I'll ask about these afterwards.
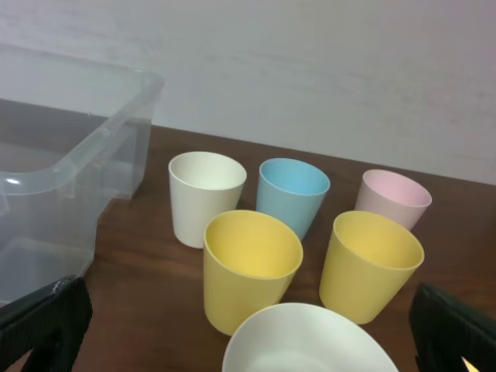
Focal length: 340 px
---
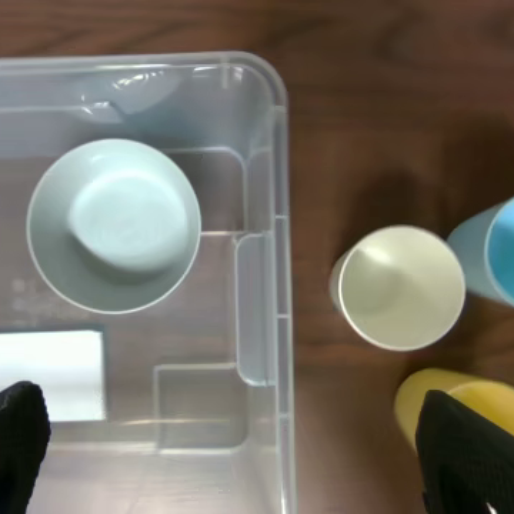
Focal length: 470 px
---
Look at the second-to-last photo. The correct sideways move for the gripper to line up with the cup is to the right.
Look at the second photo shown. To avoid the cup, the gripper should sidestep left.
